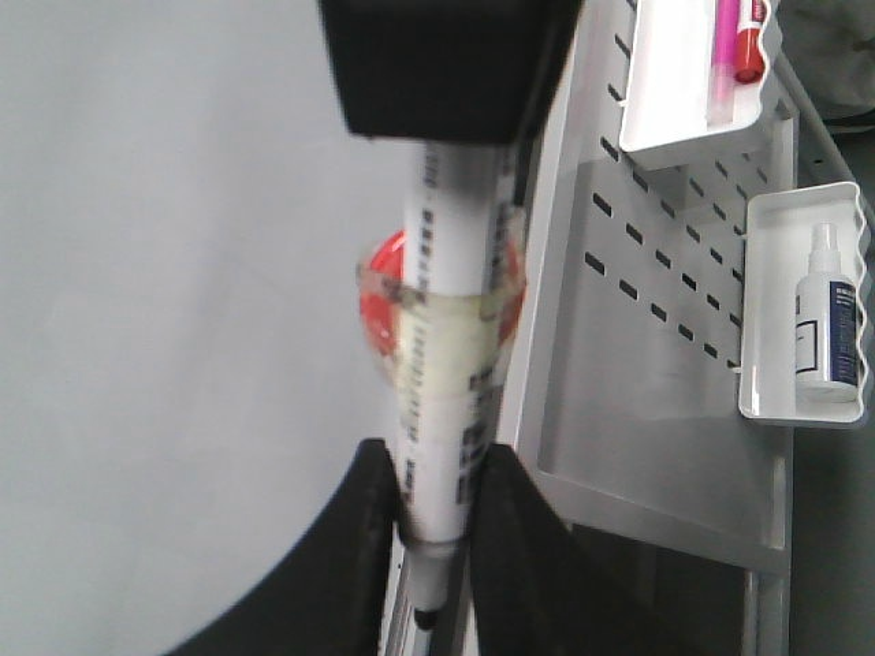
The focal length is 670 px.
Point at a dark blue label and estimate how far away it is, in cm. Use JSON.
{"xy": [842, 304], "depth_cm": 49.5}
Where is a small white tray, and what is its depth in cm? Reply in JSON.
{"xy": [782, 219], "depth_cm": 56.3}
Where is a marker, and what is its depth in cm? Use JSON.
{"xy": [748, 58], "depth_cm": 39.5}
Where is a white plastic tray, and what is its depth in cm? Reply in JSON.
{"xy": [666, 130], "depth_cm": 40.6}
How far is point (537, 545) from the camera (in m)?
0.081
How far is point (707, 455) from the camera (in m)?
0.478
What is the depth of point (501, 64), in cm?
6.6
